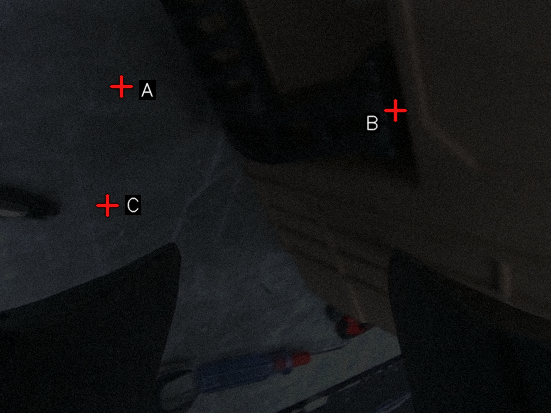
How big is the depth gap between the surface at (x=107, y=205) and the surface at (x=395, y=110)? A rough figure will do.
10cm.
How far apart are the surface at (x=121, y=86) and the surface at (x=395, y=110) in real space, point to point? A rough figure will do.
15cm.
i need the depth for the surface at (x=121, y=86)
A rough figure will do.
20cm.
